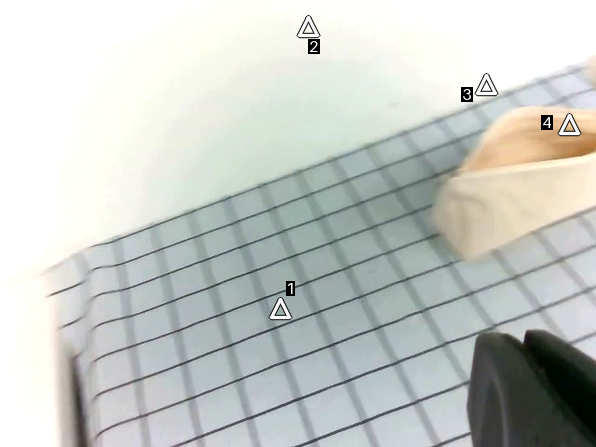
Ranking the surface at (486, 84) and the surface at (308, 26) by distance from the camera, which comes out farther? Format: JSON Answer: {"estimate": "surface at (486, 84)"}
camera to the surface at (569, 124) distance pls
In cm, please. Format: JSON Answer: {"estimate_cm": 56.1}
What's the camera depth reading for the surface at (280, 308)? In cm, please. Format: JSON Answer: {"estimate_cm": 59.5}
